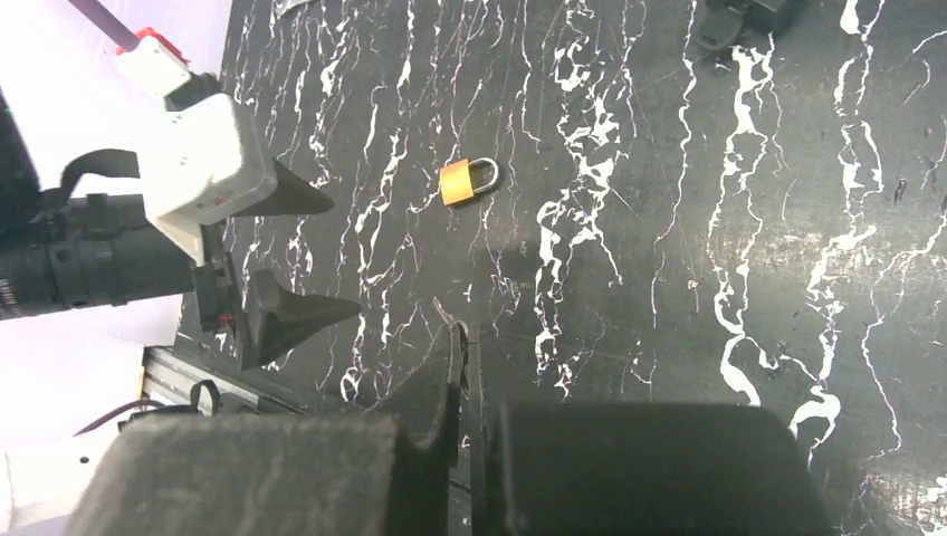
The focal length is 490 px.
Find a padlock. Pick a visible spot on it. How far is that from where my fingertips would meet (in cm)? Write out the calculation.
Where the fingertips would meet: at (448, 330), depth ≈ 14.9 cm
Padlock: at (458, 189), depth ≈ 42.9 cm
Ahead = object depth - fingertip depth = 42.9 - 14.9 = 28.0 cm
Right of the fingertips ≈ -0.6 cm
Down from the fingertips ≈ -9.2 cm
Straight-line distance = √(ahead² + right² + down²) = √(28.0² + (-0.6)² + (-9.2)²) = 29.5 cm
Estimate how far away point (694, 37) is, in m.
0.344
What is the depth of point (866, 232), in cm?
27.9
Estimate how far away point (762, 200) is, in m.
0.310
